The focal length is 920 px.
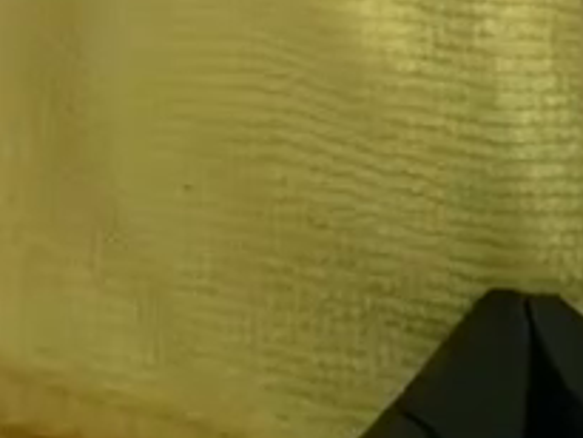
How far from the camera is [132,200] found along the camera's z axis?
119mm

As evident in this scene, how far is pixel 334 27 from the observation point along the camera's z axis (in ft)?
0.38

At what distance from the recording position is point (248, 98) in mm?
116

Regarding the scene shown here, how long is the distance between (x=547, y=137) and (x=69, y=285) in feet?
0.20

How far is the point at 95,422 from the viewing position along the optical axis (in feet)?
0.37

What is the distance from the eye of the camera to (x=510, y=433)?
0.224 feet

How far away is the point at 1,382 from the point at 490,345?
59 millimetres

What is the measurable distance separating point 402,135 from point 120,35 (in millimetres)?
42

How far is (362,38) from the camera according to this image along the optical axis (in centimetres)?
11.3

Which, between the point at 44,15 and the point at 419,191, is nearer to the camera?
the point at 419,191

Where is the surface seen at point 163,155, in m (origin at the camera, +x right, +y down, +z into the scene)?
(-0.015, -0.008, 0.119)

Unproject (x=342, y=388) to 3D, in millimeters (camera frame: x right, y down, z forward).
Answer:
(6, 19, 105)

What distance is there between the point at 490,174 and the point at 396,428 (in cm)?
4.2

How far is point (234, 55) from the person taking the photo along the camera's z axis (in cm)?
11.9

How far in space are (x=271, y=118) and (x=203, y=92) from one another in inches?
0.41

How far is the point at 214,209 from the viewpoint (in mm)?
115

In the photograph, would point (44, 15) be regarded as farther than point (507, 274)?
Yes

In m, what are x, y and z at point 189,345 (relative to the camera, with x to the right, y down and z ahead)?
(-0.011, 0.015, 0.111)

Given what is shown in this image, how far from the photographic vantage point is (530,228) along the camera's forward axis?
0.332 ft

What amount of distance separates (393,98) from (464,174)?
1.3 cm
